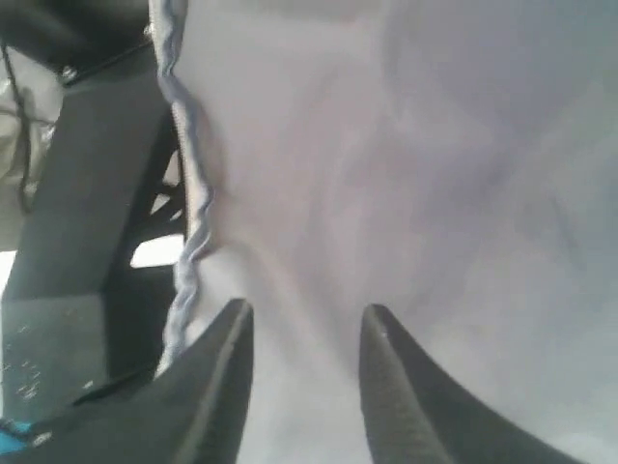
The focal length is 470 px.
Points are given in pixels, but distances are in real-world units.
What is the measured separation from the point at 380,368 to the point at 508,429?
28 mm

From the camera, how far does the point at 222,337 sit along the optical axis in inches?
3.72

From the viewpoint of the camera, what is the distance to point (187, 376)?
0.08 m

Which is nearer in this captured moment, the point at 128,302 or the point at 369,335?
the point at 369,335

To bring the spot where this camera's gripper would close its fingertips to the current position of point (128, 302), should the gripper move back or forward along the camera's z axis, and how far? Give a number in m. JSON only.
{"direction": "forward", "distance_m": 0.376}

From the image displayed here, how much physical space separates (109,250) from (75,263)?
0.04 meters

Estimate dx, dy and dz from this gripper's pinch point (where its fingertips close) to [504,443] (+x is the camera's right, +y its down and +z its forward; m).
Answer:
(0.027, 0.000, -0.055)

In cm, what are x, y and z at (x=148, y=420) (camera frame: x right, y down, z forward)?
(-2.2, 2.9, 6.7)

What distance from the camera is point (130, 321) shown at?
1.611 ft

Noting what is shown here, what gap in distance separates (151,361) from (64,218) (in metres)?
0.17

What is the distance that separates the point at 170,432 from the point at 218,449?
0.02m

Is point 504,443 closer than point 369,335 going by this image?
Yes

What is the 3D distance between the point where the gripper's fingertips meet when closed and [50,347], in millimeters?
452

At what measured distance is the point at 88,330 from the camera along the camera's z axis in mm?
470

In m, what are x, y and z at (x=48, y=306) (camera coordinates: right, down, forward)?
(-0.264, 0.097, 0.489)

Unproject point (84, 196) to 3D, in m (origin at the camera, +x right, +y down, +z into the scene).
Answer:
(-0.212, -0.014, 0.454)

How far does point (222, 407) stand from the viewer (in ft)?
0.27

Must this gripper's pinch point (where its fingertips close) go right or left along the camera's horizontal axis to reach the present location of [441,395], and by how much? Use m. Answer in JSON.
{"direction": "right", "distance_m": 0.022}

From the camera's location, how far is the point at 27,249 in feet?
1.54

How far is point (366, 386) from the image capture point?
0.354ft

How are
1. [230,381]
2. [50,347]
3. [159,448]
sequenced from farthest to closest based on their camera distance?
1. [50,347]
2. [230,381]
3. [159,448]

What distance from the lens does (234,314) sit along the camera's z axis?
0.11 m

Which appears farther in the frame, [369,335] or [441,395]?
[369,335]

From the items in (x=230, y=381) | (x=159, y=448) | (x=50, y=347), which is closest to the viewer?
(x=159, y=448)

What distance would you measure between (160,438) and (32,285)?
1.640 feet

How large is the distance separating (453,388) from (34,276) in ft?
1.65

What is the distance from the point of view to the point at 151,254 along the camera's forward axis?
51.7 cm
